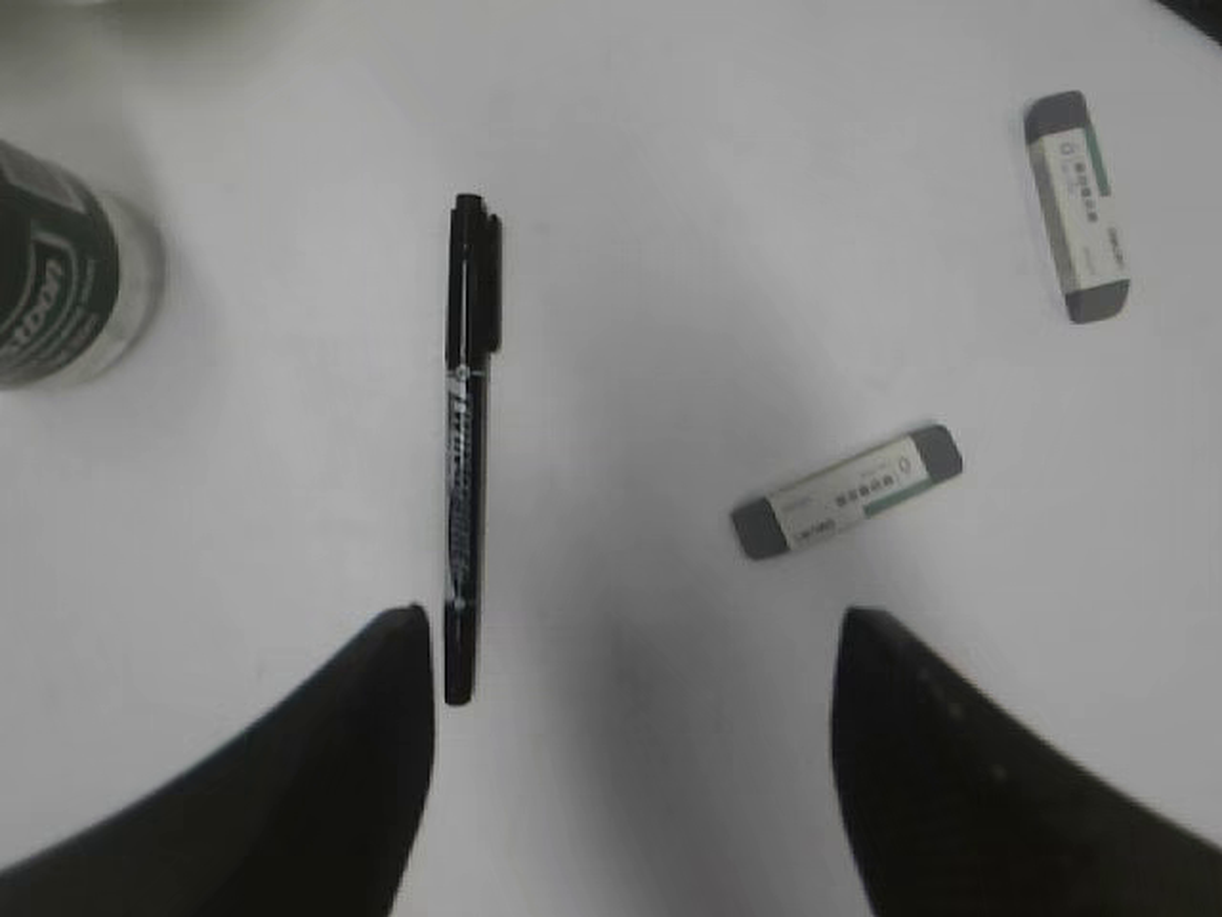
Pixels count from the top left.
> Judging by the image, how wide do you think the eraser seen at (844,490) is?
1.7 cm
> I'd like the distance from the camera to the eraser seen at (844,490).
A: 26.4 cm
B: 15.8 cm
A
